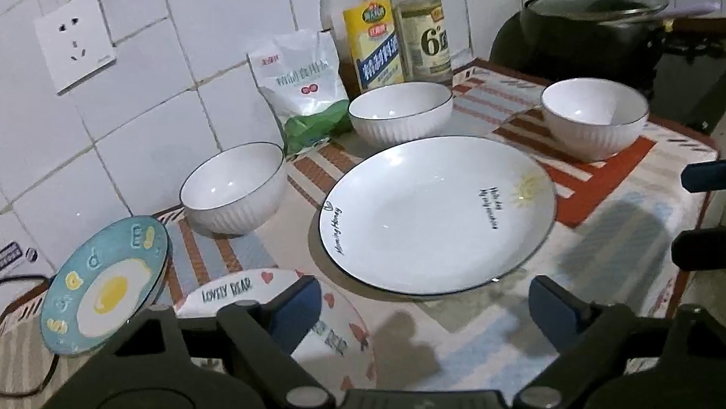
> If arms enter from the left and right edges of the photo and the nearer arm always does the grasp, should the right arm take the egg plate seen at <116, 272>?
no
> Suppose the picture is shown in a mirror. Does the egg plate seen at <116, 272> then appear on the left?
no
